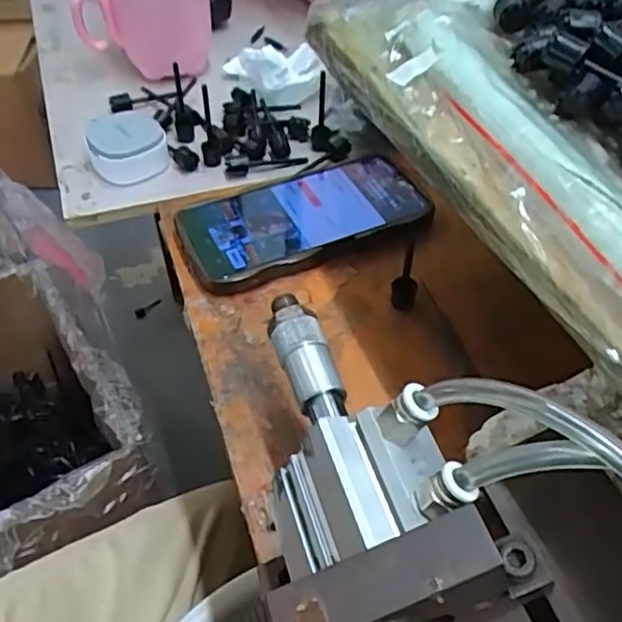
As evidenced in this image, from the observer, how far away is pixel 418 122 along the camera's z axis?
0.293 m

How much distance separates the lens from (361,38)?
33.4cm

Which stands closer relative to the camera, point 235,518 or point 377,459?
point 377,459

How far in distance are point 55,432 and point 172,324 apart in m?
0.521

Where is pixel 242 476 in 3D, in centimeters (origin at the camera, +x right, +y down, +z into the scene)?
(-3.5, 8.3, 32.4)

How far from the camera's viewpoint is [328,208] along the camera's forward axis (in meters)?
0.436

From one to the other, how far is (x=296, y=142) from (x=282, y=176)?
4.2 centimetres

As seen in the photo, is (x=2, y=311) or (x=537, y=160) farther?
(x=2, y=311)

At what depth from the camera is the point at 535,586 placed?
22.6cm

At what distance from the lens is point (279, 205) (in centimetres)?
42.4

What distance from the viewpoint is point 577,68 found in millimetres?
269

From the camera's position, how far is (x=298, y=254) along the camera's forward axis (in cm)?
41.2

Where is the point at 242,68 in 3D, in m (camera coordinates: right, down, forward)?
(-0.058, -0.204, 0.541)

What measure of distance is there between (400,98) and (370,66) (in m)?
0.028

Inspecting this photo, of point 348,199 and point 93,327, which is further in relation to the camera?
point 93,327

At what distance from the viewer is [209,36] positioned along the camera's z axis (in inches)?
23.34

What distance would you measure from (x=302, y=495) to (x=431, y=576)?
0.233 feet

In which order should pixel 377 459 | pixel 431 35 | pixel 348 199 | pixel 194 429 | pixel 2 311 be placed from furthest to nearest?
1. pixel 194 429
2. pixel 2 311
3. pixel 348 199
4. pixel 431 35
5. pixel 377 459

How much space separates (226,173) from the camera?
18.99 inches

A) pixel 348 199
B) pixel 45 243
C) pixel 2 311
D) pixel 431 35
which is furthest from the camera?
pixel 45 243

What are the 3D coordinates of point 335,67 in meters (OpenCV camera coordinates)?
(0.014, -0.134, 0.355)

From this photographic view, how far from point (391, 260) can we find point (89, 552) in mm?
304

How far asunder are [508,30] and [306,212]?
17.0 centimetres
